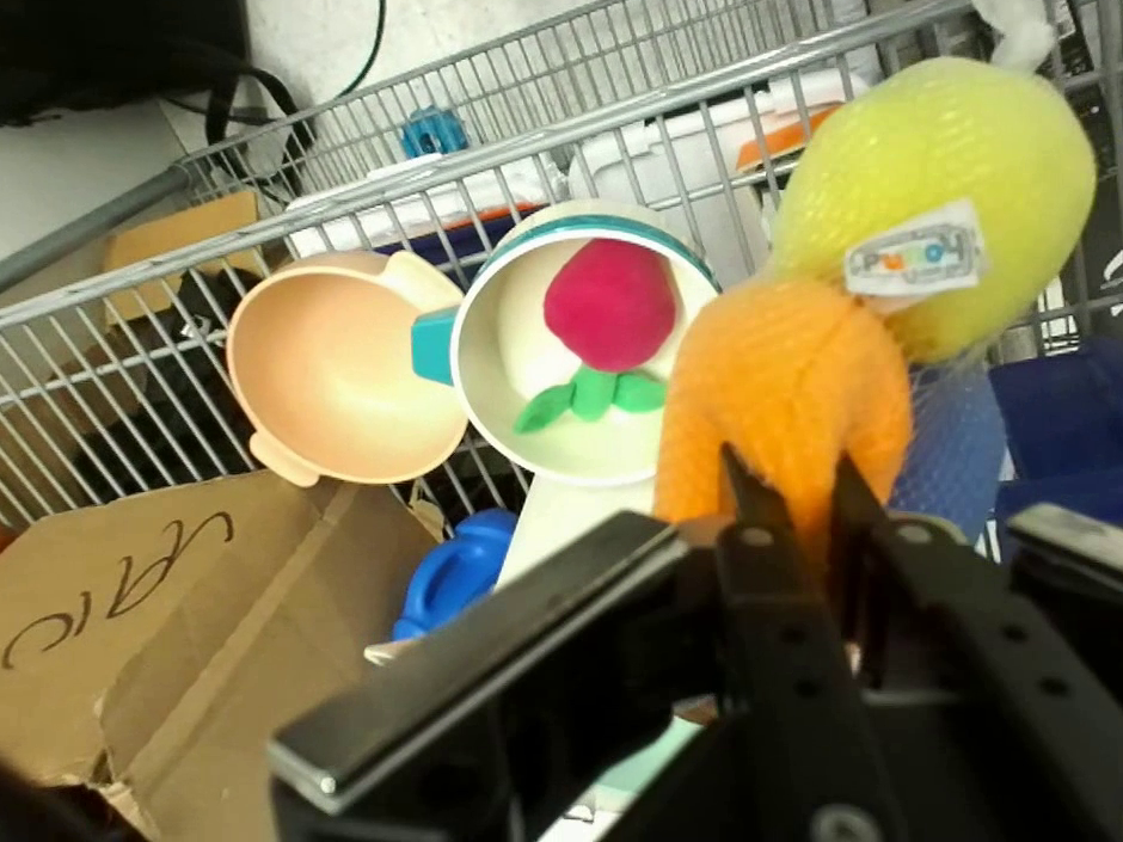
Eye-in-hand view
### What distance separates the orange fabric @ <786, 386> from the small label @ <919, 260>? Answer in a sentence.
The distance separating the orange fabric @ <786, 386> and the small label @ <919, 260> is roughly 3.9 centimeters.

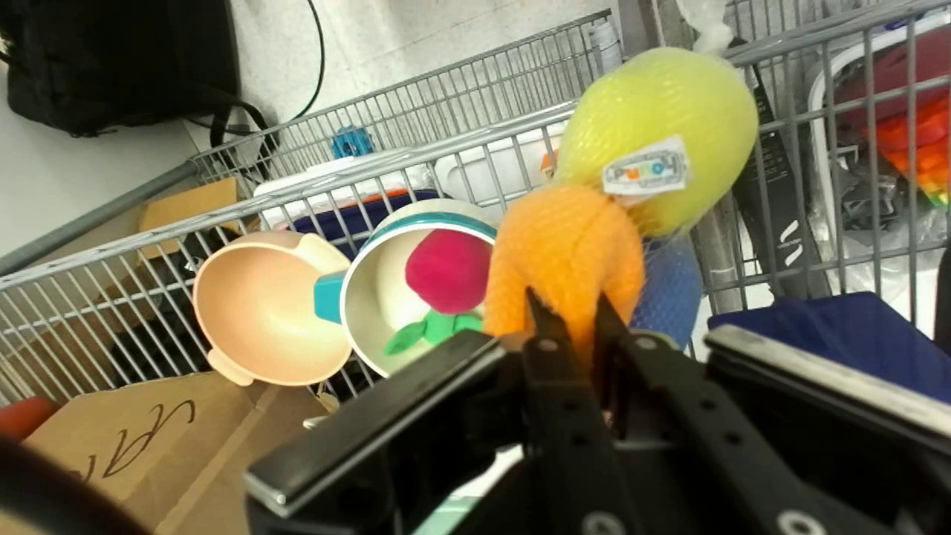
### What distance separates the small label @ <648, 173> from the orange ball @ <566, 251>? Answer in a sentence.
The distance separating the small label @ <648, 173> and the orange ball @ <566, 251> is roughly 3.9 centimeters.

